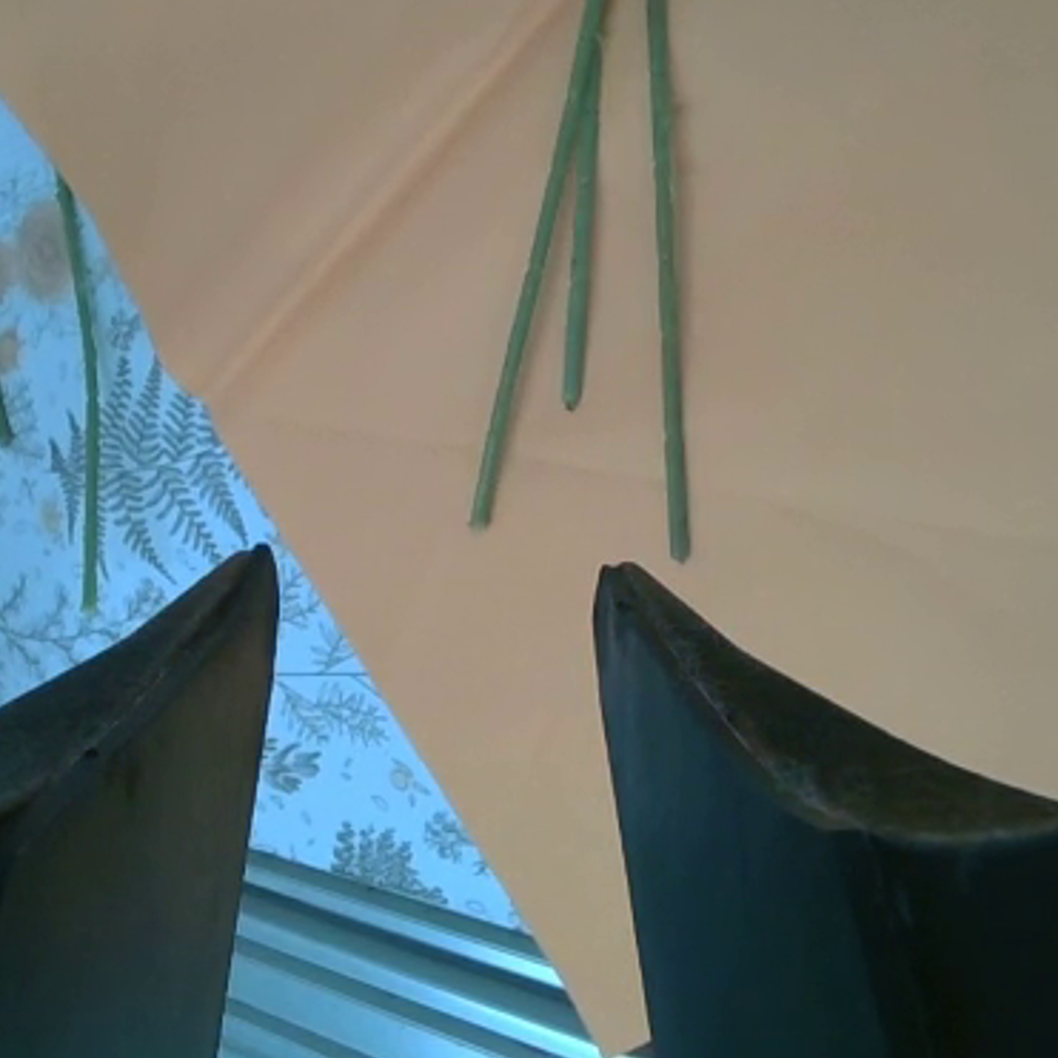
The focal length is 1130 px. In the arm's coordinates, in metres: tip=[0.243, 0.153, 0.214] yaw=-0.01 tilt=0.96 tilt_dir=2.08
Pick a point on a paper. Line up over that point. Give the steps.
Paper: pixel (1013, 35)
Where the gripper would land: (856, 464)
Error right in the image ≈ 0.036 m
Error up in the image ≈ 0.112 m
Image right, in the arm's axes = (cos(yaw), sin(yaw)) = (cos(-0.01), sin(-0.01)) = (1.000, -0.010)
Image up, in the arm's axes = (-sin(yaw), cos(yaw)) = (0.010, 1.000)
Move = error right · image right + error up · image up = 0.036 · (1.000, -0.010) + 0.112 · (0.010, 1.000) = (0.037, 0.112) m
New position = tip + move = (0.243, 0.153) + (0.037, 0.112) = (0.280, 0.265) m
Distance to move = √(0.037² + 0.112²) = 0.118 m
Lined up to begin with (within 0.02 m)? 0.118 ≥ 0.02, so no
